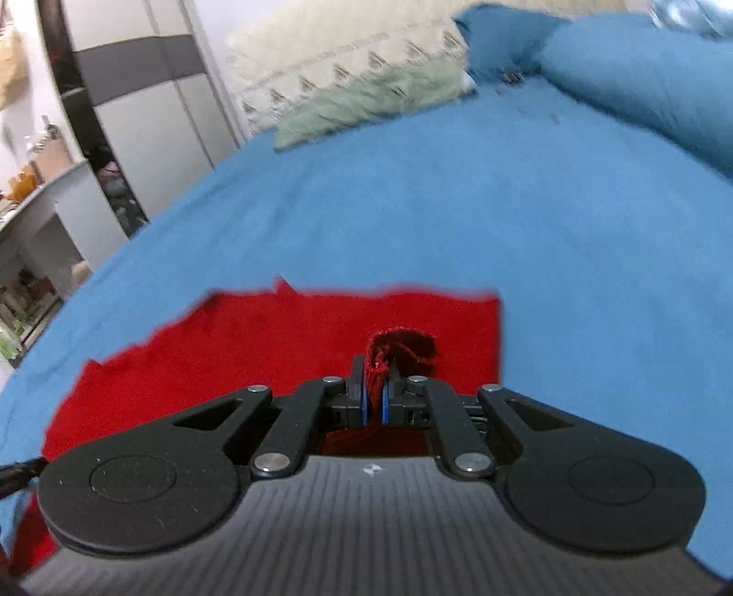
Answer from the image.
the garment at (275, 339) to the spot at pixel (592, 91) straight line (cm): 69.4
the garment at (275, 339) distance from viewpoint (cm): 22.7
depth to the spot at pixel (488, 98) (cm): 77.3
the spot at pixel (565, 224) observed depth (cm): 25.0
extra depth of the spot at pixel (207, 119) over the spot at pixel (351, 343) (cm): 121.8
